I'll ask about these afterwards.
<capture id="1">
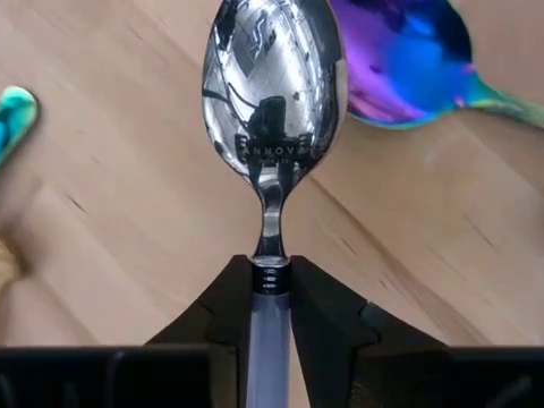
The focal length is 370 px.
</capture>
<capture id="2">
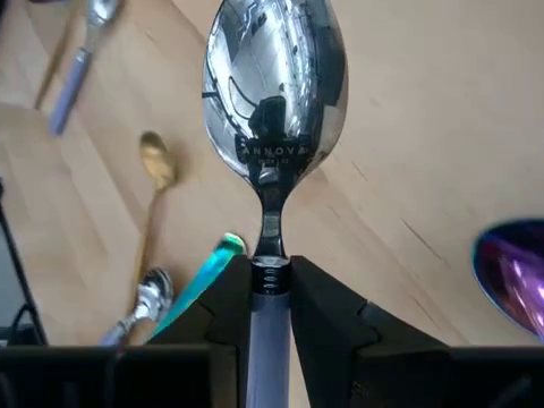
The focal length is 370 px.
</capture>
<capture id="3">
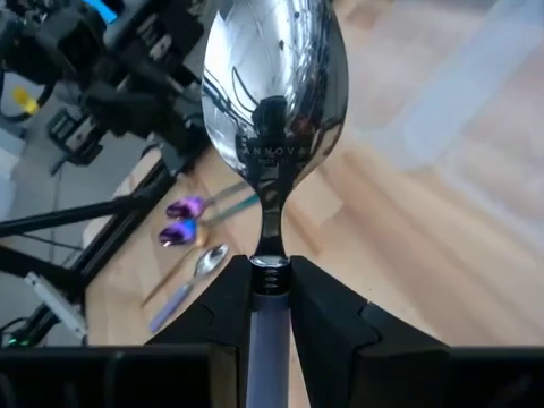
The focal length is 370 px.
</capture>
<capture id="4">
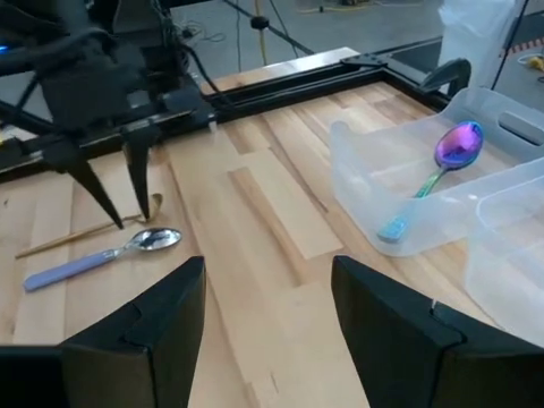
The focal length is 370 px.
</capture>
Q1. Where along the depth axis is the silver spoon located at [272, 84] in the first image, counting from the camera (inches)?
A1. 3.3

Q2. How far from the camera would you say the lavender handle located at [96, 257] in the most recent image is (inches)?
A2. 14.4

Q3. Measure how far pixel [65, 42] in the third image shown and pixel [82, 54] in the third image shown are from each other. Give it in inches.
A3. 0.8

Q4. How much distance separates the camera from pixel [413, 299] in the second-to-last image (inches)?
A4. 12.3

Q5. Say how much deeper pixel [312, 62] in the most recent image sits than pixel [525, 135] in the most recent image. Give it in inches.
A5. 12.0

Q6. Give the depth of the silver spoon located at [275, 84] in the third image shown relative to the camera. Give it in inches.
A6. 3.8

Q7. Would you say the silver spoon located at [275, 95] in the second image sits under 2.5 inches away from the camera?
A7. no

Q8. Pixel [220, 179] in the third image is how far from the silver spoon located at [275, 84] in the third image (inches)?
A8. 18.7

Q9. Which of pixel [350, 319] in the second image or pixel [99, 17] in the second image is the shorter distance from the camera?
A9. pixel [350, 319] in the second image

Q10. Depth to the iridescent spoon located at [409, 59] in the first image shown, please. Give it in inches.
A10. 4.4

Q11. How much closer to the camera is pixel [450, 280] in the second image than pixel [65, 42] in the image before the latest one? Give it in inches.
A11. 7.7

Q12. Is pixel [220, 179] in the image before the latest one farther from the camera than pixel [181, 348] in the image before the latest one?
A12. yes

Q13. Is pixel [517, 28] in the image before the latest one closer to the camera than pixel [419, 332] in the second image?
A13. no

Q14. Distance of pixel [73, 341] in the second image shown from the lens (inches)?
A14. 12.7

